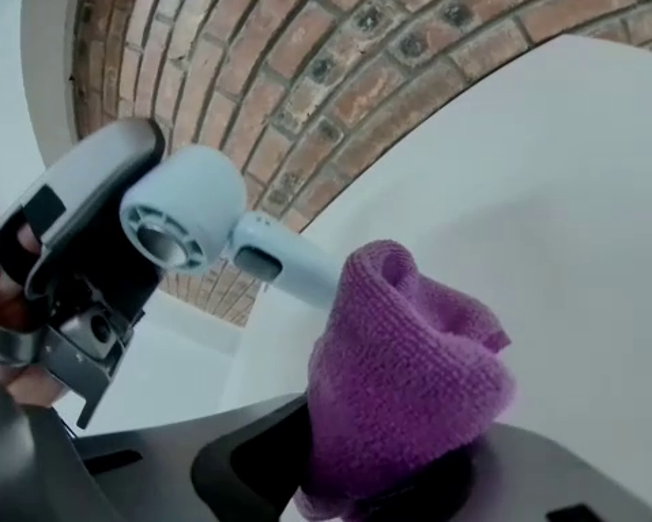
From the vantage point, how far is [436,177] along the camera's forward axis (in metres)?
0.207

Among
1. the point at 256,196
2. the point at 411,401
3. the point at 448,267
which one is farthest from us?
the point at 256,196

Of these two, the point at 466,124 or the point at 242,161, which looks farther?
the point at 242,161

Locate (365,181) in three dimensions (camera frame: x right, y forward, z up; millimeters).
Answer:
(65, 336, 133)

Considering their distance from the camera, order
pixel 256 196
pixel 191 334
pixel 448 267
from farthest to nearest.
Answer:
pixel 191 334 > pixel 256 196 > pixel 448 267

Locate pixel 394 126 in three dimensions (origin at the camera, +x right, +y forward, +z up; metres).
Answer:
(0.100, 0.282, 0.207)

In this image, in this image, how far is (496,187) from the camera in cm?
14.1

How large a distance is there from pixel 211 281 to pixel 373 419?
35.28 inches

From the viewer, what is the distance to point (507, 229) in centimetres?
12.0

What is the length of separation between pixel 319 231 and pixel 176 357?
1.183 m

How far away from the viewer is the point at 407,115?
0.265 m

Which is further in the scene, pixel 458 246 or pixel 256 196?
pixel 256 196

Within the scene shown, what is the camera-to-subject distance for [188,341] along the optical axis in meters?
1.035

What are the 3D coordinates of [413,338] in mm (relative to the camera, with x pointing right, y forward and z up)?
(30, 63, -26)

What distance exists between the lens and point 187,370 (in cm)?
96.5

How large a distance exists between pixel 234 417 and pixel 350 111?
366 mm

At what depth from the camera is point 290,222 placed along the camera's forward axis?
1.571ft

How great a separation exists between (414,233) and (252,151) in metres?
0.326

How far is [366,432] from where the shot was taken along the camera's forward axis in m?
0.057

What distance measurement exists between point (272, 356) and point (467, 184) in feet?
1.266

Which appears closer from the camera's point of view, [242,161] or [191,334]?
[242,161]

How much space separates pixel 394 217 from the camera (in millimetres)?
239

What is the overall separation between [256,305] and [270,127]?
16.78 inches
